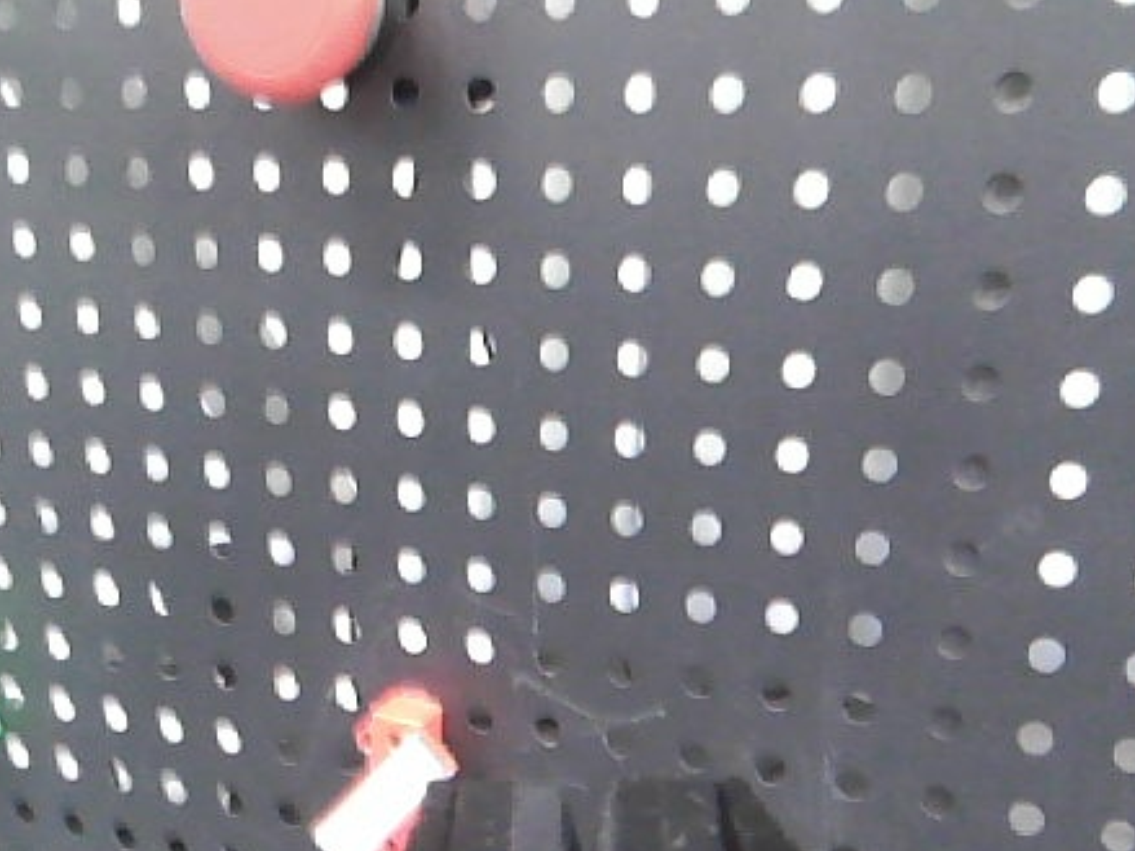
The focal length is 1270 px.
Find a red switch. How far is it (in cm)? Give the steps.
Position in the image: (283, 24)
Endpoints: (187, 29), (378, 29)
Size in the image = 378 - 187 = 191 px
Real size ≈ 3.6 cm
Depth = focal length * real size / size in the image = 1270 * 3.6 / 191 = 23.9 cm
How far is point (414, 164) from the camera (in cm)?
24.9
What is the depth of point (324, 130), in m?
0.254
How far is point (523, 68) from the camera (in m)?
0.238
